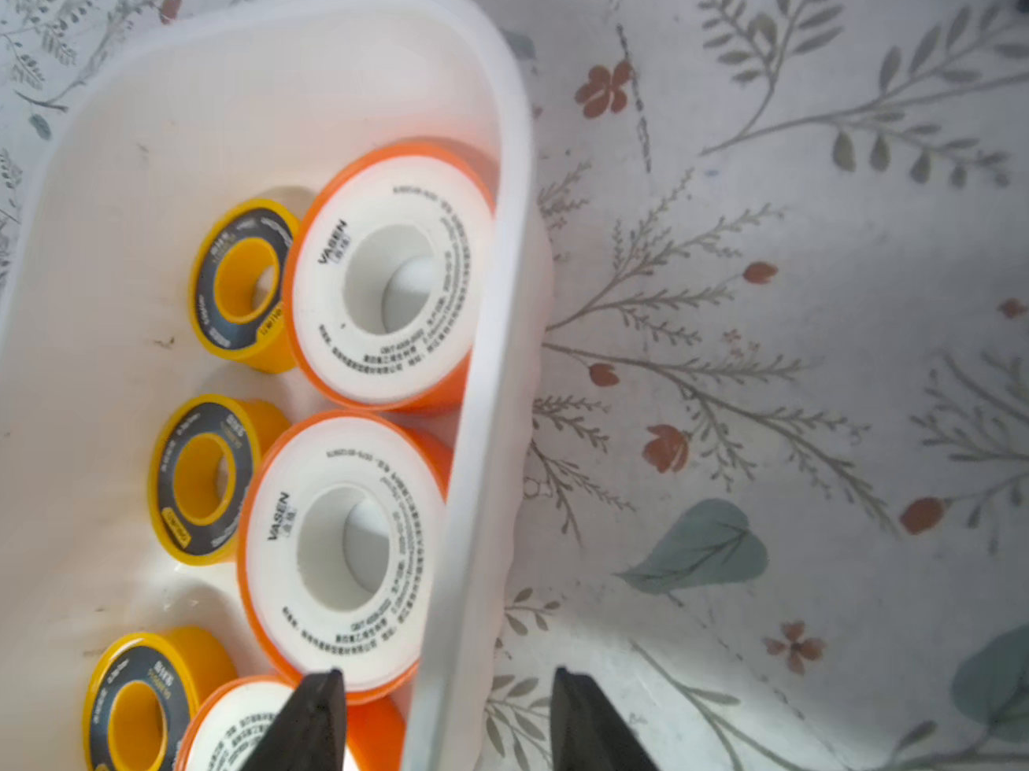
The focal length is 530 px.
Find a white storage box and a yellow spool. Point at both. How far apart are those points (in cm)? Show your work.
White storage box: at (254, 96), depth ≈ 16.5 cm
Yellow spool: at (243, 253), depth ≈ 18.9 cm
Gap in the image plane ≈ 4.1 cm
Depth gap = 18.9 - 16.5 = 2.4 cm
Distance = √(gap in the image plane² + depth gap²) = √(4.1² + 2.4²) = 4.8 cm
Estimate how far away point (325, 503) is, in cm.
15.5
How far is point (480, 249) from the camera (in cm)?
14.0
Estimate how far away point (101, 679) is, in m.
0.19
